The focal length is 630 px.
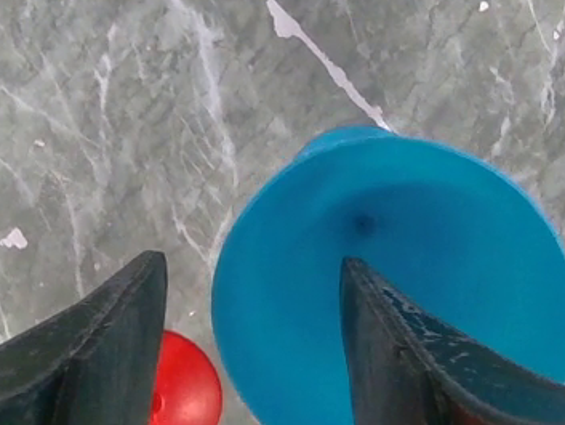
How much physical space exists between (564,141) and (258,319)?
0.650 ft

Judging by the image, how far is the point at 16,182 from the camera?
318 millimetres

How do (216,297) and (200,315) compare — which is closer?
(216,297)

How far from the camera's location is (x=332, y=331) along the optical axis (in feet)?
0.604

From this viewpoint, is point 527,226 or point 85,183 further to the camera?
point 85,183

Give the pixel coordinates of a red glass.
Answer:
(176, 393)

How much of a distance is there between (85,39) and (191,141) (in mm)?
72

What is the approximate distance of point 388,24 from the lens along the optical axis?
0.290 m

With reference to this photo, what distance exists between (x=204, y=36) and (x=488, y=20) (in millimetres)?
132

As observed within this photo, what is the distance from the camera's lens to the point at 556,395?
0.251ft

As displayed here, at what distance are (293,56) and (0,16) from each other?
0.485 feet

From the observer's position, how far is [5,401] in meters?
0.064

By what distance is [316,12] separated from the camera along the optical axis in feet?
0.955

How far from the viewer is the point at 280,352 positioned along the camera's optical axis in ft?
0.549

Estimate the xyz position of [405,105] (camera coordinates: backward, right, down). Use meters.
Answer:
(-0.296, 0.058, -0.051)

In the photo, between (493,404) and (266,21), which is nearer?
(493,404)

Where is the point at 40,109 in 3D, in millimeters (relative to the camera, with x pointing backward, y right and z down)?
(-310, -122, -52)

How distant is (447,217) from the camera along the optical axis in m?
0.171
